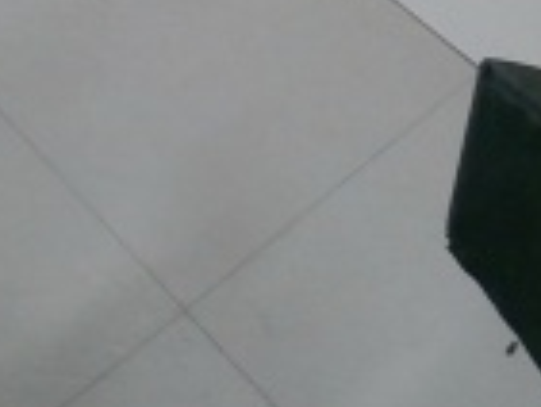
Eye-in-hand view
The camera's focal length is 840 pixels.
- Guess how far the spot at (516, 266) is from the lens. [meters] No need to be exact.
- Around 0.10 m
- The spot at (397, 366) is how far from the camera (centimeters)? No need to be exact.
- Around 16 cm
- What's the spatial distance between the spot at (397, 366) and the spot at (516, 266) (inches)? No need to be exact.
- Around 2 in
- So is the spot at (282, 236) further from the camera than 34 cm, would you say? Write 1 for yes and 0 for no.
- 0
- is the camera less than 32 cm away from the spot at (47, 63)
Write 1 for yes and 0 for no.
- 1
